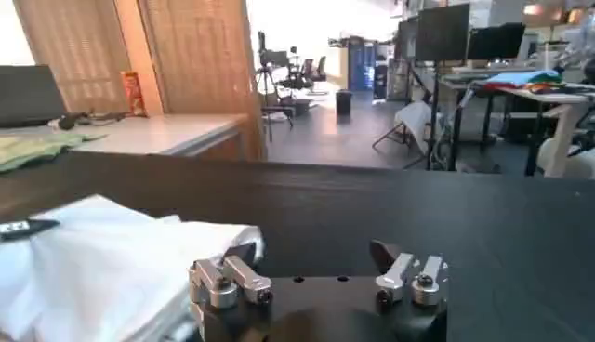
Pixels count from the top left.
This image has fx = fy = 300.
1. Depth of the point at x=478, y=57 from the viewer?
about 139.3 inches
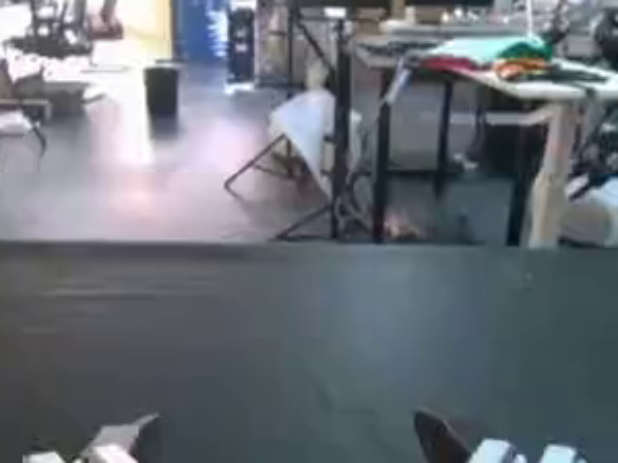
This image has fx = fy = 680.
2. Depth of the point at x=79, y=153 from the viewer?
about 166.2 inches
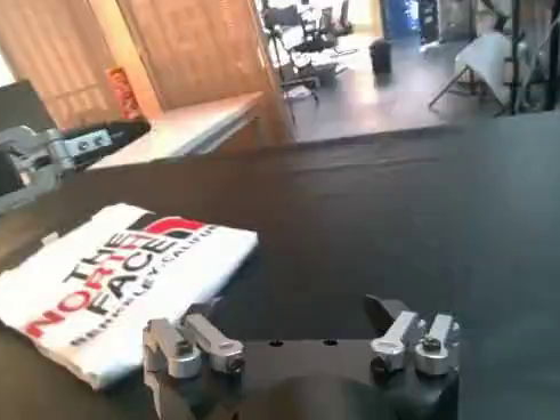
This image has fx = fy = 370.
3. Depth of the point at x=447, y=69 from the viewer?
about 164.3 inches
